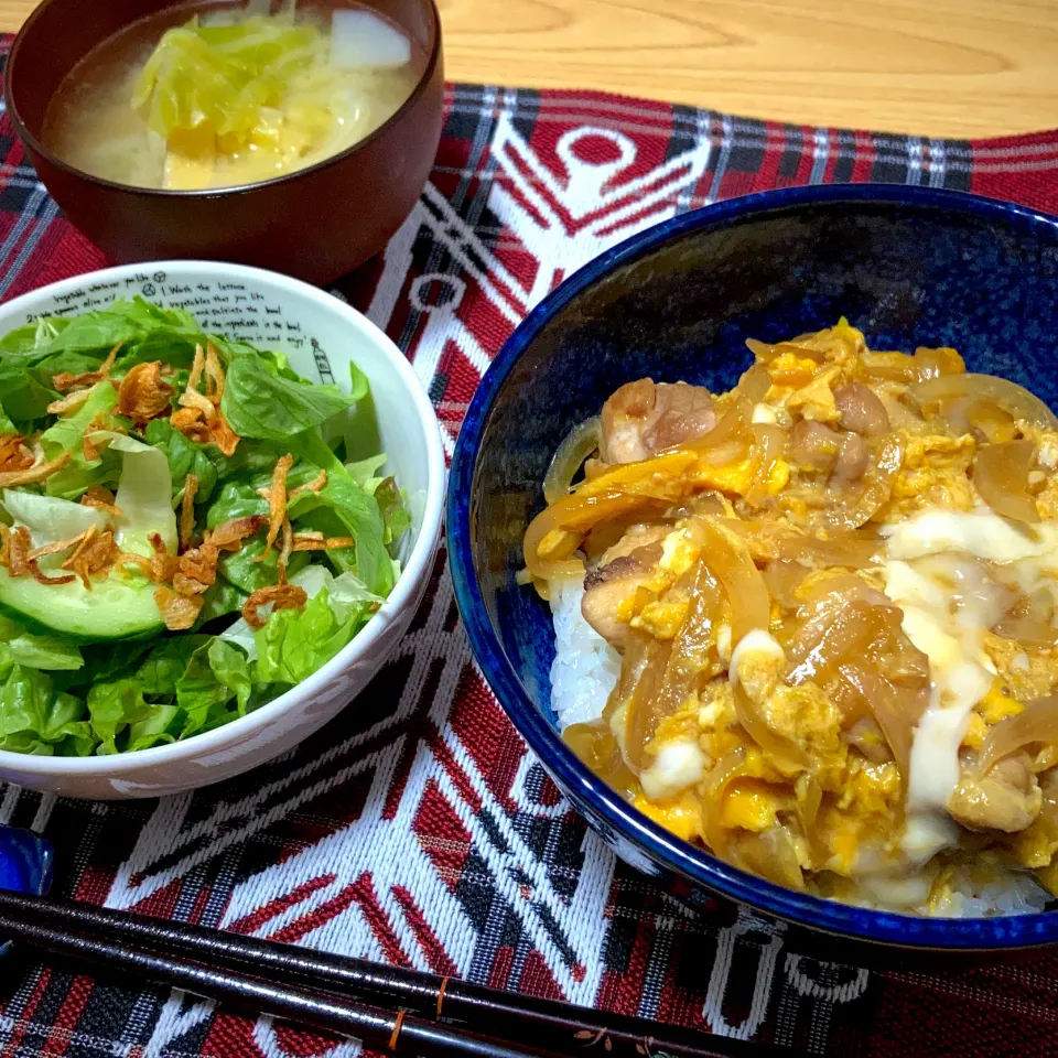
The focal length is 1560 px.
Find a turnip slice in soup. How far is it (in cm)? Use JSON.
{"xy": [366, 42], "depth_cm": 51.4}
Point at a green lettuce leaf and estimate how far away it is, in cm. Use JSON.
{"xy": [274, 401], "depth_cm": 42.7}
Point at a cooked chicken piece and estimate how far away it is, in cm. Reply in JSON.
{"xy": [654, 419], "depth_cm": 40.7}
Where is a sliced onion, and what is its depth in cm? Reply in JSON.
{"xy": [677, 660], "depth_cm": 36.2}
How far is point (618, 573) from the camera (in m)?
0.376
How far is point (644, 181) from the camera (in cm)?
53.6
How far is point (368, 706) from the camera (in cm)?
42.7
